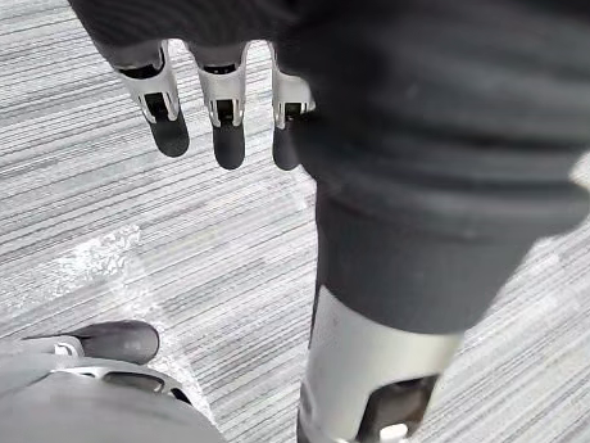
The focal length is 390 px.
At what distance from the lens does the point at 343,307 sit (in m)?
0.068

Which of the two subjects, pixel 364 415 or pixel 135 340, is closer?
pixel 364 415

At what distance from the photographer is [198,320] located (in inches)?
21.45

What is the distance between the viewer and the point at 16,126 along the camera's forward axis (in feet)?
1.689

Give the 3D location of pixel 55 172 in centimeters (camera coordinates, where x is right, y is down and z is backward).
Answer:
(-32.7, -6.6, -51.9)

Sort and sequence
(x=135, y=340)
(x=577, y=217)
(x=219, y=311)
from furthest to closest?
(x=219, y=311) > (x=135, y=340) > (x=577, y=217)

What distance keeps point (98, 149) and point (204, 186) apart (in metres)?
0.155

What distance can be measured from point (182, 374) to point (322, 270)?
0.526m

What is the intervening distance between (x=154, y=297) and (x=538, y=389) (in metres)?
0.699

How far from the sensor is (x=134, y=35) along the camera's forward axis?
8.5cm

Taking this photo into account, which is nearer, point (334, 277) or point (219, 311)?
point (334, 277)

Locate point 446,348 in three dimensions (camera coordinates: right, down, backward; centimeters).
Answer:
(2.7, 2.3, -6.9)

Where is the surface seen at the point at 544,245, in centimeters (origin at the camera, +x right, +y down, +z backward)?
(47.6, 4.9, -77.8)

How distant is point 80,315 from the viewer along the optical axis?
49.6 cm

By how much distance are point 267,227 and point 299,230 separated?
5.4 centimetres

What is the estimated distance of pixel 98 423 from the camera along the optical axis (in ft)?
0.346

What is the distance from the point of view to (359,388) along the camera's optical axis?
2.83 inches

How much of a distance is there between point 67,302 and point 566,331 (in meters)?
0.868

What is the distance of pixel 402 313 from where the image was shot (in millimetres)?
63

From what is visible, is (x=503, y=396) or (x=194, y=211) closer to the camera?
(x=194, y=211)

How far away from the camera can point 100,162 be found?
540 mm

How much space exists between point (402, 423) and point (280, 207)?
548mm

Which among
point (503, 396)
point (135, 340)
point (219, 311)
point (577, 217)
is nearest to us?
point (577, 217)
